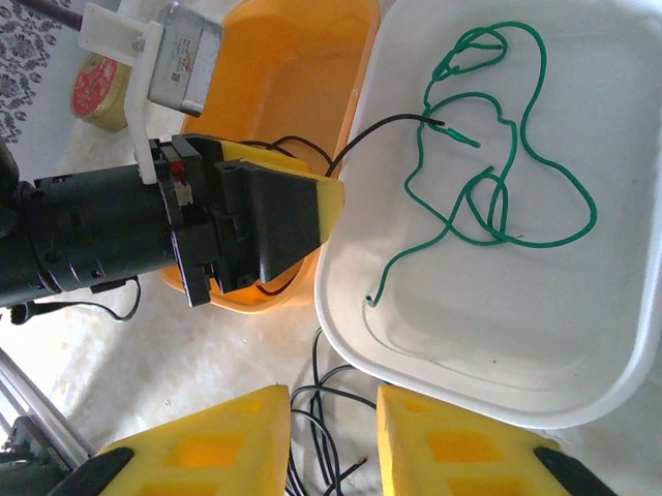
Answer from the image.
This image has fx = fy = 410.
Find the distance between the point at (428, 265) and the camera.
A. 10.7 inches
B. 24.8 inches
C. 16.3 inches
A.
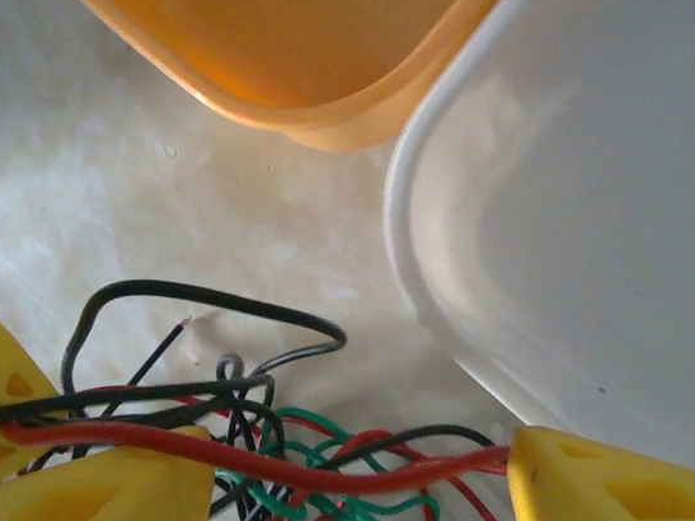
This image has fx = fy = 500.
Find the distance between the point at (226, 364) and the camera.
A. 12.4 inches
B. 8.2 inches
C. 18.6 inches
B.
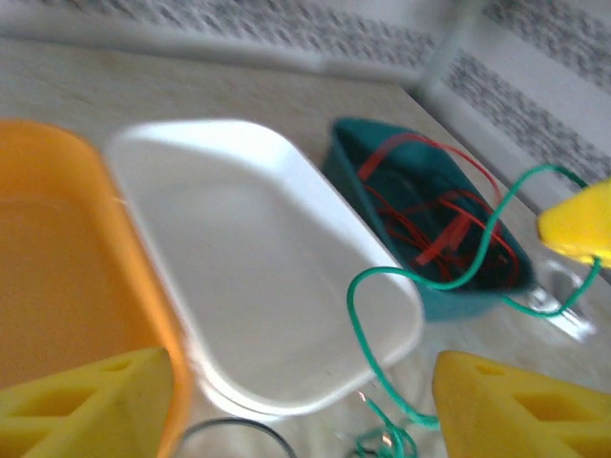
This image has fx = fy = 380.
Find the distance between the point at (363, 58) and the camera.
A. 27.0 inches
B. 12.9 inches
A.
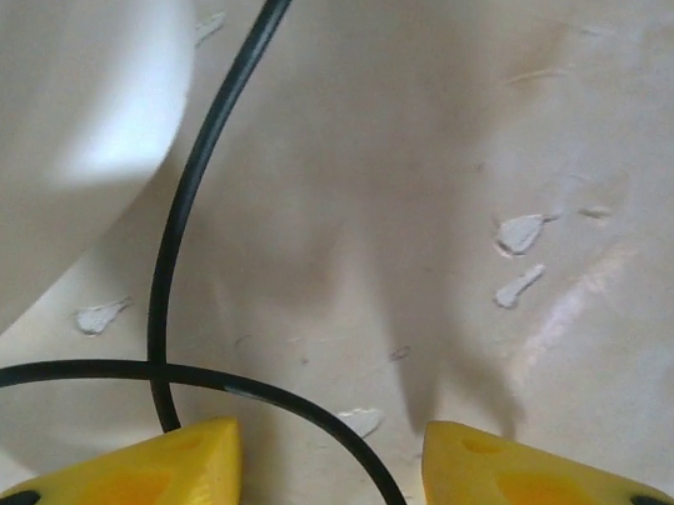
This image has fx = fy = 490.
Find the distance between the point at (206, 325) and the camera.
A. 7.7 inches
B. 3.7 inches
B.
